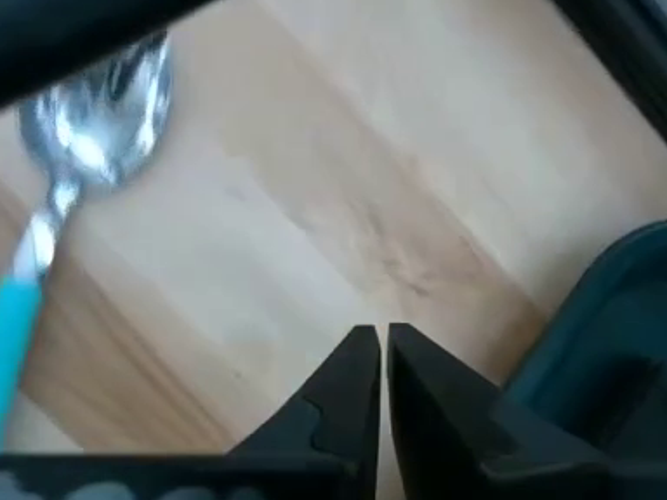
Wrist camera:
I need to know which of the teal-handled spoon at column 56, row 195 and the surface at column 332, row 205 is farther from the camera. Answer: The surface at column 332, row 205 lies farther out.
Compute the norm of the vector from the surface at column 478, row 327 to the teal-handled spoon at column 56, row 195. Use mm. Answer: Estimated: 139 millimeters.
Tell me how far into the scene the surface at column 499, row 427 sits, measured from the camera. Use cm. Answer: Close to 6.5 centimeters.
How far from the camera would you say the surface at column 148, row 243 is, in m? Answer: The surface at column 148, row 243 sits about 0.165 meters away.
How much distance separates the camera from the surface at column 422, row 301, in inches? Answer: Its depth is about 7.4 inches.
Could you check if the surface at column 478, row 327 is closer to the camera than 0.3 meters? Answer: Yes.
